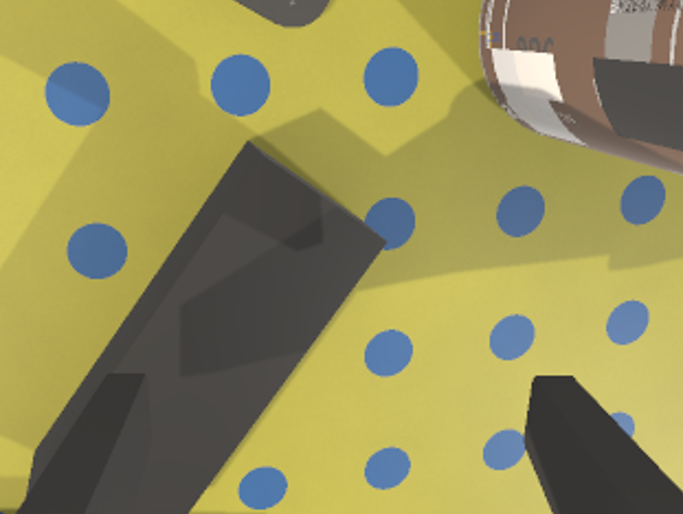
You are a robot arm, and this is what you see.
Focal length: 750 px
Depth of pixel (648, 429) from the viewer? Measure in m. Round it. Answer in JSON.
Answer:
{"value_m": 0.23}
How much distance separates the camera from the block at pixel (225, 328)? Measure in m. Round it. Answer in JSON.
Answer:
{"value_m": 0.16}
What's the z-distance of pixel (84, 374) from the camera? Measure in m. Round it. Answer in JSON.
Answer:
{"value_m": 0.18}
